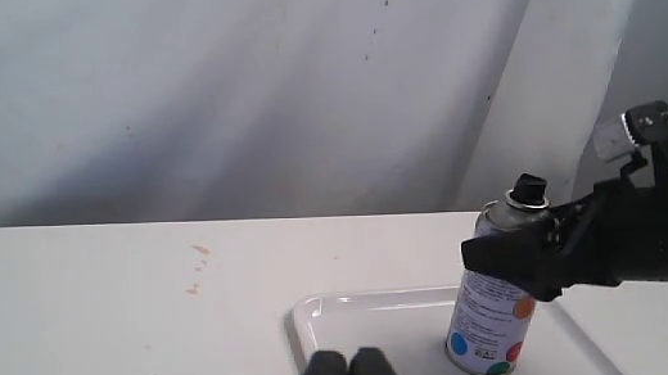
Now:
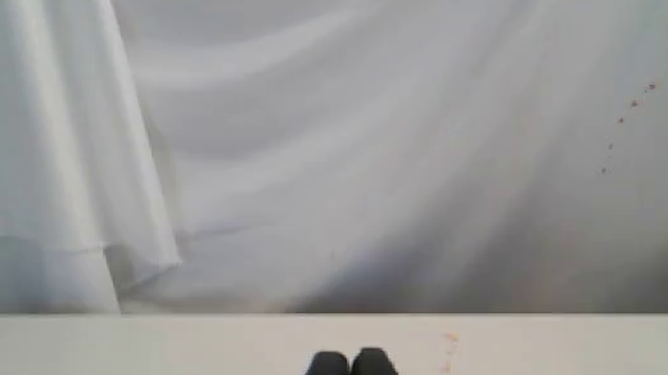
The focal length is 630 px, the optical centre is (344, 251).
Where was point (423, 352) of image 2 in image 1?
[169, 268]
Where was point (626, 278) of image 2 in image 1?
[383, 170]
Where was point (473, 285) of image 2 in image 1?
[231, 182]
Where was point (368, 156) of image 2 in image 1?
[94, 26]
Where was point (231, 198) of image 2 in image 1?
out of view
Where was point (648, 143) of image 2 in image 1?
[406, 31]
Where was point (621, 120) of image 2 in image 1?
[380, 3]
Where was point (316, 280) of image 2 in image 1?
[40, 180]
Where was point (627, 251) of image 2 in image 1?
[384, 143]
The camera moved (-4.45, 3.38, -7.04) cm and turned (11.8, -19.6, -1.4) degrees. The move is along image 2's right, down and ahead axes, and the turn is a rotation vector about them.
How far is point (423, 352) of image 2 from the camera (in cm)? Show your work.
Same point in image 1: (169, 268)
Lens distortion: small
With the camera's turn undone = (169, 268) rotated by (-11.8, 19.6, 1.4) degrees = (386, 397)
Shift in y = 397 - 352 = 45 px
Pixels from centre = 397 - 251 = 146 px
Depth = (focal length * move down - pixels from centre * move ahead) / shift = (630 * 3.38 - 146 * (-7.04)) / 45 = (2129.4 - (-1027.84)) / 45 = 3157.24 / 45 = 70.2 cm
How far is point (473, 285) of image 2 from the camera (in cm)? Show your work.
Same point in image 1: (231, 182)
Lens distortion: small
With the camera's turn undone = (231, 182) rotated by (-11.8, 19.6, 1.4) degrees = (450, 313)
Shift in y = 313 - 285 = 28 px
Pixels from centre = 313 - 251 = 62 px
Depth = (focal length * move down - pixels from centre * move ahead) / shift = (630 * 3.38 - 62 * (-7.04)) / 28 = (2129.4 - (-436.48)) / 28 = 2565.88 / 28 = 91.6 cm
